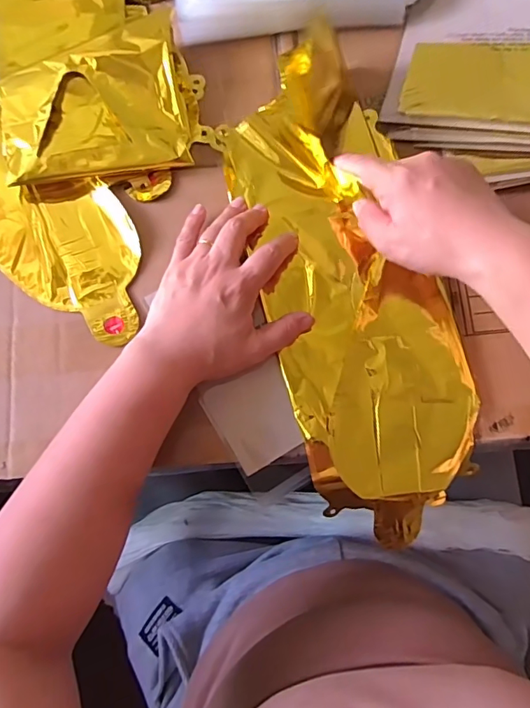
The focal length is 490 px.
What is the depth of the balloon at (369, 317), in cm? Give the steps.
Edges: (284, 55), (421, 523)
Real span ≈ 39.2 cm
Span in pixels = √((421 − 284)² + (523 − 55)²) = 488 px
Distance = focal length × real span / span in pixels = 490 × 39.2 / 488 = 39.4 cm
